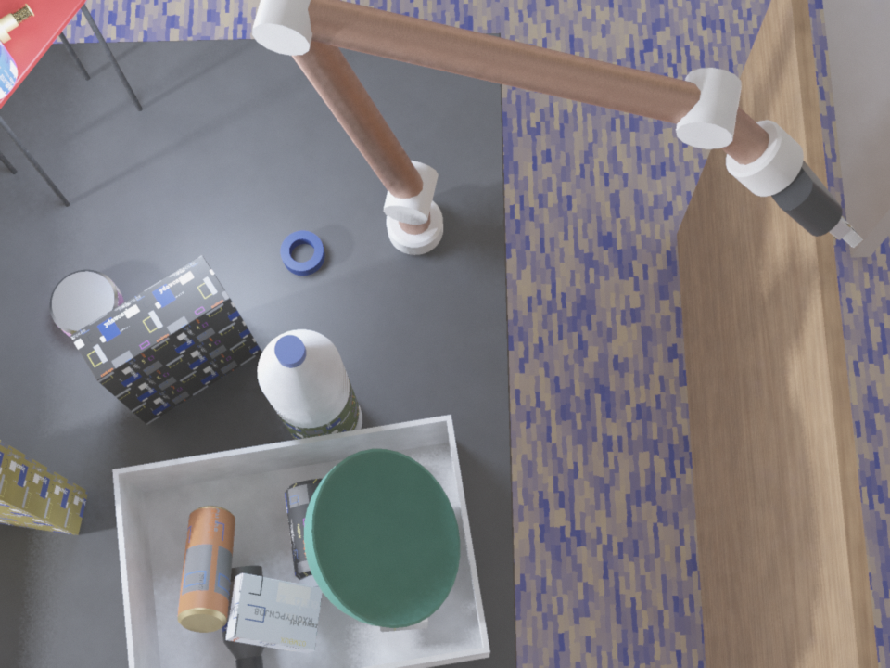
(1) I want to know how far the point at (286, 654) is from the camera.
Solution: 1.46m
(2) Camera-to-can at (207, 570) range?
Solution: 1.39m
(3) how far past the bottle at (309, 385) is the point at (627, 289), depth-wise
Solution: 1.12m
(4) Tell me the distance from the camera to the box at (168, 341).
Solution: 1.37m
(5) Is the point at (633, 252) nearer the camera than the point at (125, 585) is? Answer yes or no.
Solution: No
